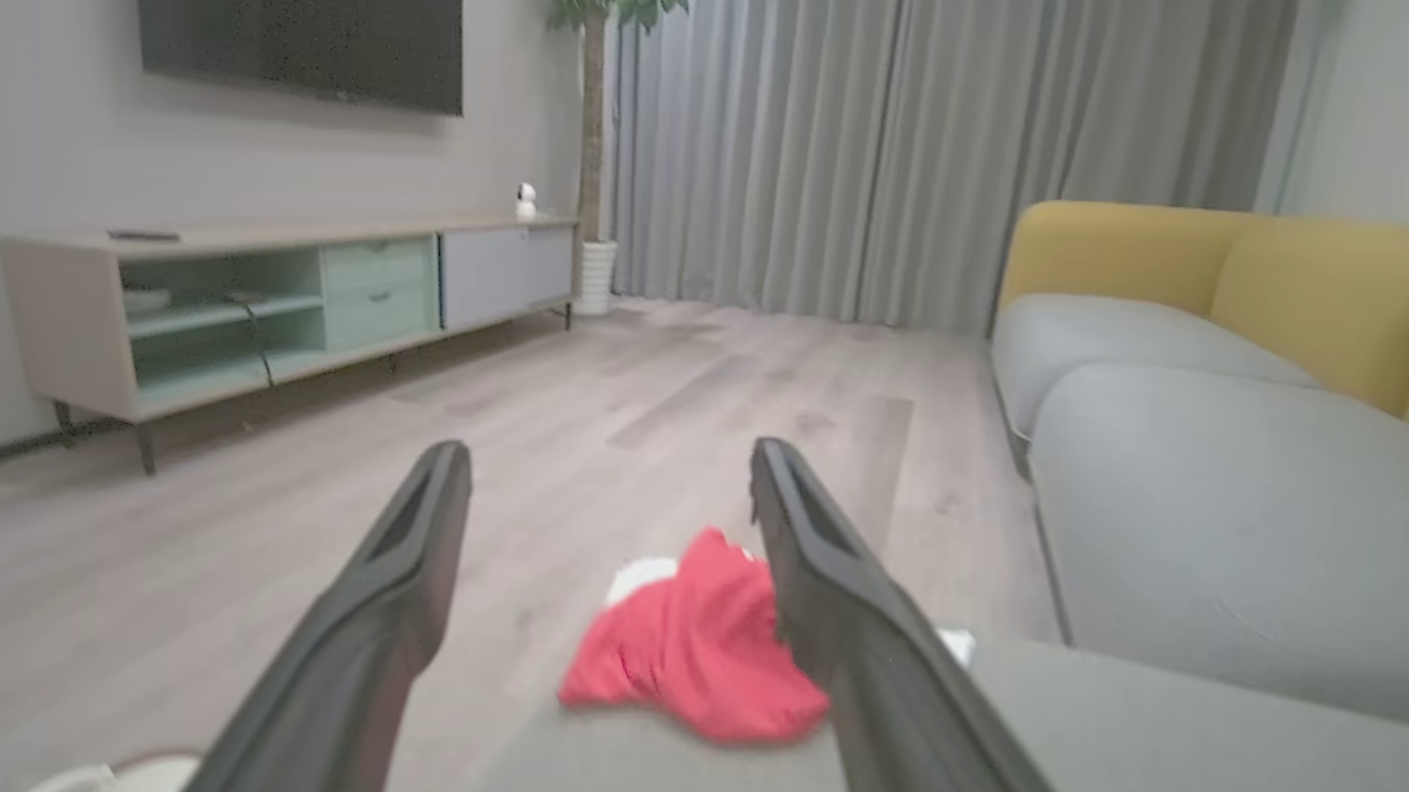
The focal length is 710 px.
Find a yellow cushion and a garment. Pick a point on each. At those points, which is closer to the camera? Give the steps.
Yellow cushion: at (1335, 288), depth ≈ 156.6 cm
Garment: at (685, 653), depth ≈ 43.7 cm
Depths: 43.7 < 156.6
Answer: garment
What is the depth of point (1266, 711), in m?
0.429
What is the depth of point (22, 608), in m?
1.096
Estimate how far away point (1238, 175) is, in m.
2.973
